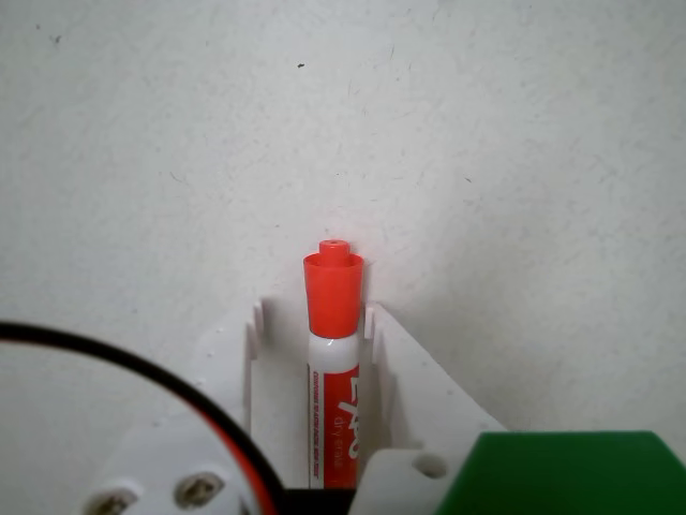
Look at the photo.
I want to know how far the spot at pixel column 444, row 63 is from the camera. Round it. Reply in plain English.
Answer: Close to 10 cm.
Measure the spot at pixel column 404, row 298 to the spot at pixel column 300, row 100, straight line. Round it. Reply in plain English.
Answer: About 7 cm apart.
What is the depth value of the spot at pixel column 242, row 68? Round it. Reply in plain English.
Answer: Around 11 cm.
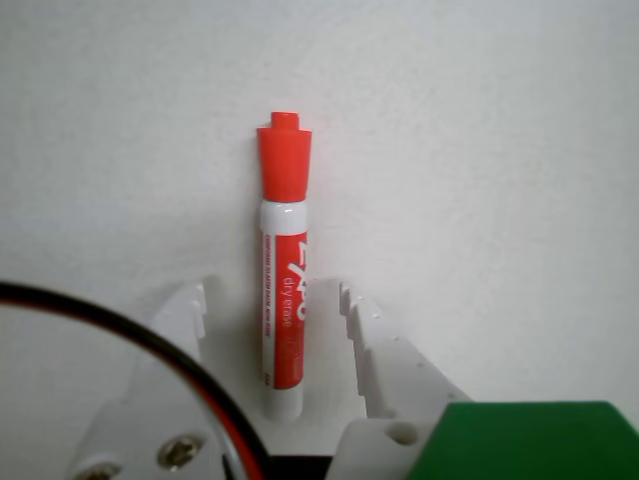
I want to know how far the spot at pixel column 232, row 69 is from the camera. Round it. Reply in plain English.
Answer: Close to 11 cm.
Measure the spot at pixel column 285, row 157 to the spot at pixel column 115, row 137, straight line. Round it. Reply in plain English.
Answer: About 6 cm apart.
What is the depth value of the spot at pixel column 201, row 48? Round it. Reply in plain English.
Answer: Around 11 cm.
